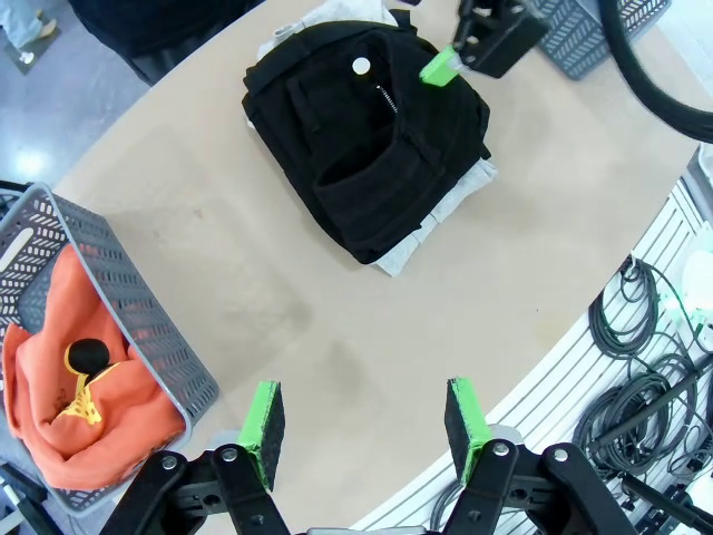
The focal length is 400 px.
Where along the depth axis is the bottoms at (x=357, y=156), counting from the camera (inches)? Round it. -> roughly 14 inches
Where along the depth axis is the spot at (x=115, y=438), counting from the camera (inches)? Round it. -> roughly 12 inches
Where along the depth axis is the spot at (x=611, y=203), counting from the camera (inches)? Round it. -> roughly 18 inches
Where along the depth axis is the spot at (x=592, y=365), counting from the camera (inches)? Round it. -> roughly 24 inches
Where along the depth axis is the spot at (x=647, y=196), counting from the camera (inches)? Round it. -> roughly 19 inches
Where along the depth axis is the spot at (x=74, y=106), counting from the camera (inches)? Round it. -> roughly 52 inches
From this vantage point, how far off is the spot at (x=607, y=453) (inches)? Round it. -> roughly 22 inches
Please report the distance between the lens and the spot at (x=618, y=472). (Unit: inches) Round it. -> roughly 22 inches
